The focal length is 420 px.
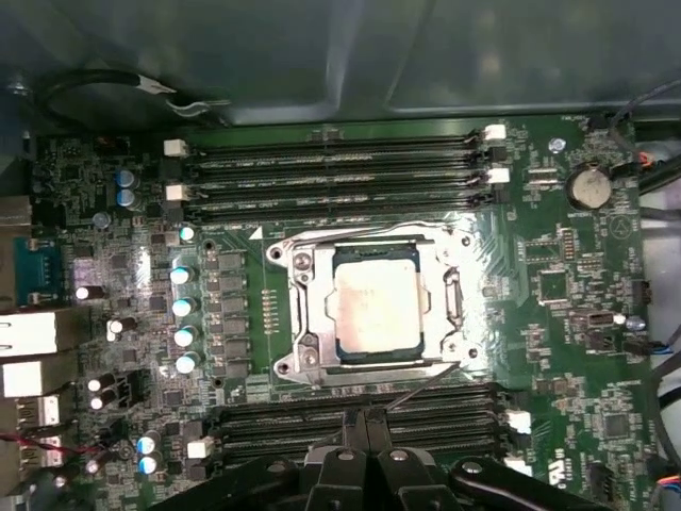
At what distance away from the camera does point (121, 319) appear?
0.194 m

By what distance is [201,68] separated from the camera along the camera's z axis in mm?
155

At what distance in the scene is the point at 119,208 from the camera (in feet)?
0.666

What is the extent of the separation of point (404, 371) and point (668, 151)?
0.644ft

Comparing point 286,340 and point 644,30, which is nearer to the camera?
point 644,30

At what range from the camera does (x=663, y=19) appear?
0.139 metres

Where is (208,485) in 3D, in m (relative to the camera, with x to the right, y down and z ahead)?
(-0.029, 0.050, 0.094)

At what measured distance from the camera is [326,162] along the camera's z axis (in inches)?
8.10

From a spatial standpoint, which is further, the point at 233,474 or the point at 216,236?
the point at 216,236

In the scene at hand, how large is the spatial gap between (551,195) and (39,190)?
9.89 inches

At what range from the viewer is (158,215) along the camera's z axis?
0.204 m

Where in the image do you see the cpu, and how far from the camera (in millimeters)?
[375,306], 202 millimeters

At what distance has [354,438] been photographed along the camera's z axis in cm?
12.9

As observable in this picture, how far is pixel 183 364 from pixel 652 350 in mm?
225

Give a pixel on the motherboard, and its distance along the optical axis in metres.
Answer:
(554, 319), 0.217 metres

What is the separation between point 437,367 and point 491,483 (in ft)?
0.366

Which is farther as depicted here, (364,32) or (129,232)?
(129,232)

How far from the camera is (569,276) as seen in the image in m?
0.218

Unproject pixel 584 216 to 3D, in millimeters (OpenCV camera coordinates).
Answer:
(128, -23, 219)
